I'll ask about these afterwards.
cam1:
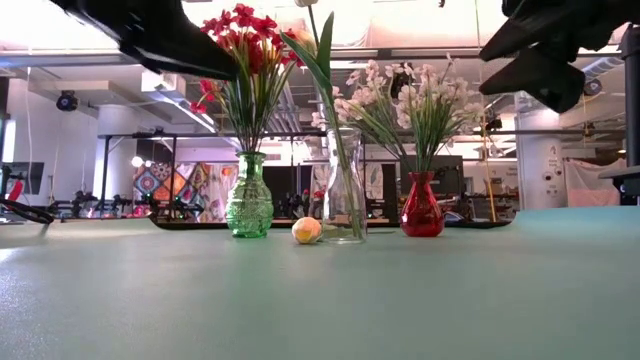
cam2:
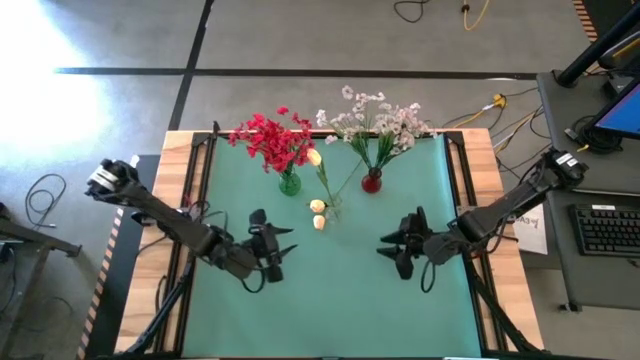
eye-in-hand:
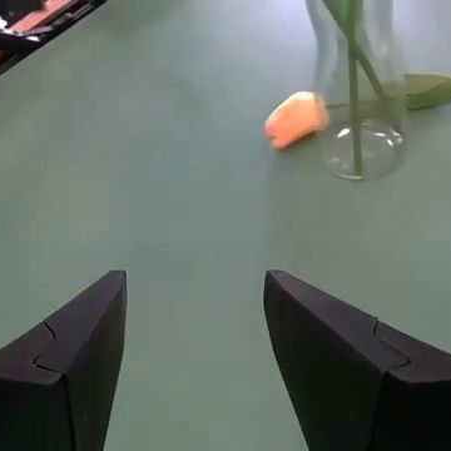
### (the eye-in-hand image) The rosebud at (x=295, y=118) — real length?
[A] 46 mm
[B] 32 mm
[A]

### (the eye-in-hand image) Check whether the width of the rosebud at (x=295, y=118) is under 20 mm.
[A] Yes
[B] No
[B]

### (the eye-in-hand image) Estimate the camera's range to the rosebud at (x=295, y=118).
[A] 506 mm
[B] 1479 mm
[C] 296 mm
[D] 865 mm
[C]

